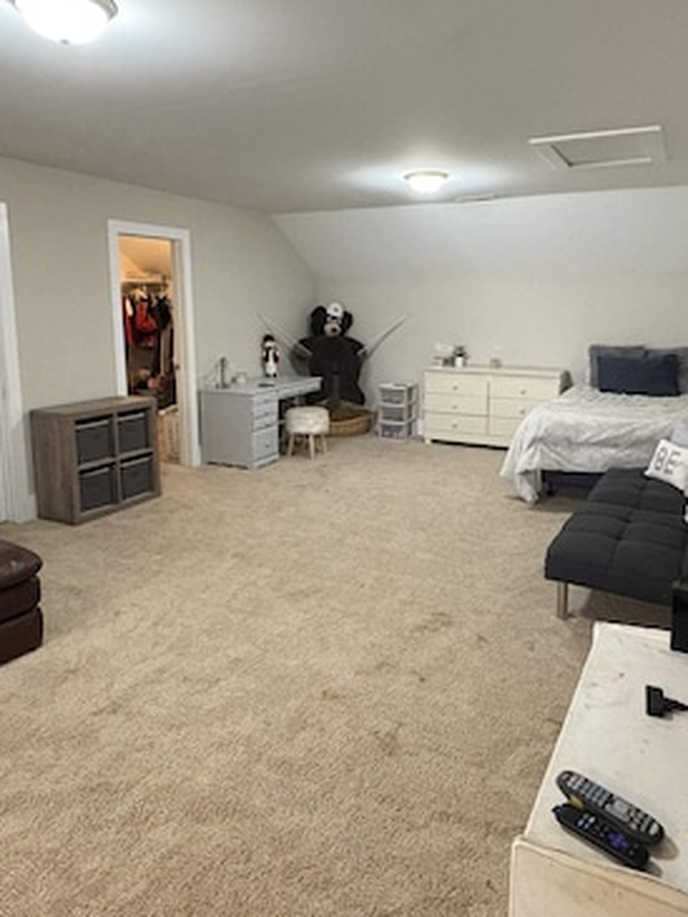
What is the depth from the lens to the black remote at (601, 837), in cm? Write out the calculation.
Edges: (554, 806), (648, 867)
Physical span parallel to the image plane: about 18.1 cm
Span in pixels = sqrt((648 - 554)^2 + (867 - 806)^2) = 112 px
Focal length: about 670 px
Depth = focal length * physical span / span in pixels = 670 * 18.1 / 112 = 108.3 cm
